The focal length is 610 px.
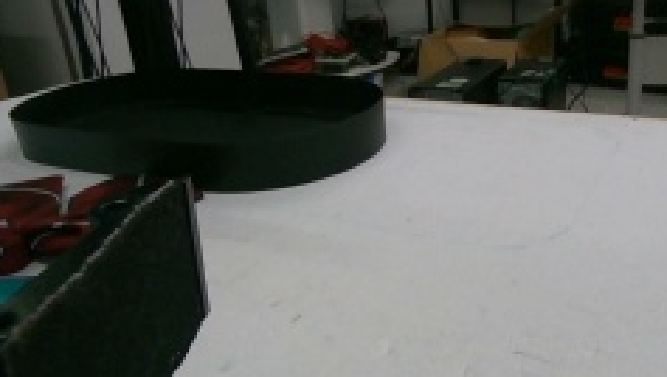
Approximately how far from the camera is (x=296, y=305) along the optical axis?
0.243 metres

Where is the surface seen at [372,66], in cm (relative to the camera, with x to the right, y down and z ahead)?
(20.8, -61.9, 308.3)

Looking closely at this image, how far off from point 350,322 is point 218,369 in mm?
48

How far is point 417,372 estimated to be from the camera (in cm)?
19.5

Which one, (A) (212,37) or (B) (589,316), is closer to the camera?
(B) (589,316)

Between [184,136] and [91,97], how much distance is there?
12.6cm

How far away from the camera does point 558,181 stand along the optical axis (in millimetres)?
314

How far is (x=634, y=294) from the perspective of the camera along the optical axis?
215 millimetres

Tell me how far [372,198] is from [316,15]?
3.063m

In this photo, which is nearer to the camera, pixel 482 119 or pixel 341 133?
pixel 341 133

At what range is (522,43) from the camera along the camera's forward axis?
2486mm

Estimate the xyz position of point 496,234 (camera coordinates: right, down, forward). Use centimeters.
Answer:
(7.5, 2.1, 27.2)

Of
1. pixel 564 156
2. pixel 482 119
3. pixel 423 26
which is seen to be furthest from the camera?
pixel 423 26

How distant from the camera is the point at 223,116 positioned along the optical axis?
514mm

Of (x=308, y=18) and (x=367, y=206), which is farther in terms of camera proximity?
(x=308, y=18)

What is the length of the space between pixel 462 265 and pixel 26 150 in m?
0.336

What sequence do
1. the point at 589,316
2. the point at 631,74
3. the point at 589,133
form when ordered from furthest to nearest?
1. the point at 631,74
2. the point at 589,133
3. the point at 589,316

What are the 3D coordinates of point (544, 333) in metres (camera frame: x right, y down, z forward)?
(0.073, 0.050, 0.203)

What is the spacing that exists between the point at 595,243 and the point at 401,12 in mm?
3363

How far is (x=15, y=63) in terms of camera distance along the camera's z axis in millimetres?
2141

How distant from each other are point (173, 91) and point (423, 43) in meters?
2.429

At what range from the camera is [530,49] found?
8.406 feet

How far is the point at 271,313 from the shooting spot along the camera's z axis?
240mm
